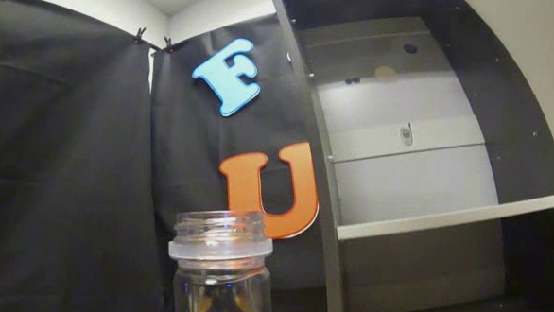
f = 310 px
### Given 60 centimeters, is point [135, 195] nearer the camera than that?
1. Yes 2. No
2

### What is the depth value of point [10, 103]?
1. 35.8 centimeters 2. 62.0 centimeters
2

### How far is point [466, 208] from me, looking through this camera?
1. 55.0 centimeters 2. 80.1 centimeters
1

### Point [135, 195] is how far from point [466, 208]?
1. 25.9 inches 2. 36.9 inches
2

